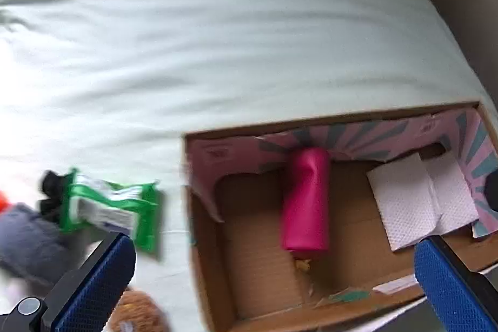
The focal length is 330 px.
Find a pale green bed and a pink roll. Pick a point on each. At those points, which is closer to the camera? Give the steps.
Pale green bed: at (276, 38), depth ≈ 45.2 cm
Pink roll: at (306, 208), depth ≈ 28.7 cm
Compare the depths: 28.7 < 45.2
Closer to the camera: pink roll
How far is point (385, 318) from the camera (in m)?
0.23
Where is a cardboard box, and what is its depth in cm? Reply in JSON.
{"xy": [217, 292], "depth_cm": 25.7}
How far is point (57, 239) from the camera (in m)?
0.28
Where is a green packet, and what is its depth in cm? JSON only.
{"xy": [111, 208], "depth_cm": 30.2}
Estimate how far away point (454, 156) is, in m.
0.37
